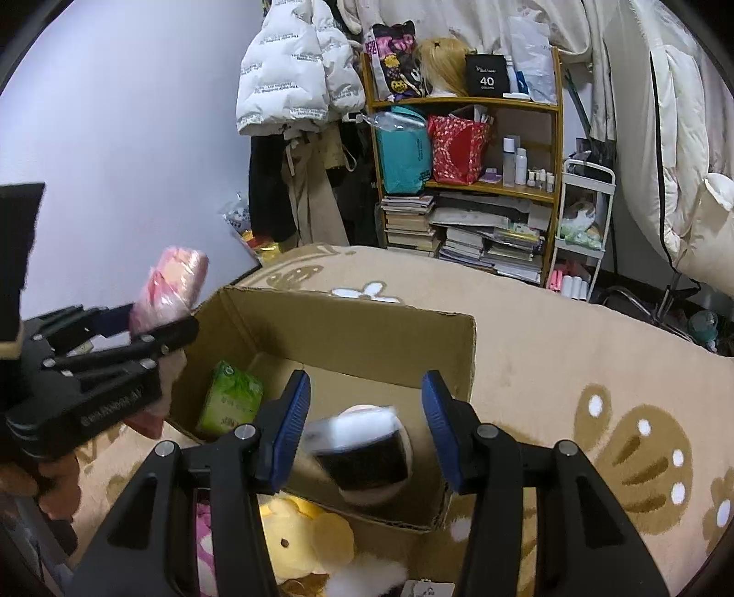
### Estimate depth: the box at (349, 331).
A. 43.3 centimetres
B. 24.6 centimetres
B.

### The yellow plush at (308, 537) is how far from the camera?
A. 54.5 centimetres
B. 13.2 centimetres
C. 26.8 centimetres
B.

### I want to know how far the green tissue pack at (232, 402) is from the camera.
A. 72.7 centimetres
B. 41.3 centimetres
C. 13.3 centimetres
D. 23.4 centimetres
D.

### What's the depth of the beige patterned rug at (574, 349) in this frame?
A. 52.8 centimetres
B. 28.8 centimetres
B.

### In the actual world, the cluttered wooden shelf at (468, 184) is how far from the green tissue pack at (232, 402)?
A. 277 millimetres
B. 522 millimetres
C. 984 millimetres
C.

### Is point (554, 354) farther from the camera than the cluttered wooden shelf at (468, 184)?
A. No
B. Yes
A.

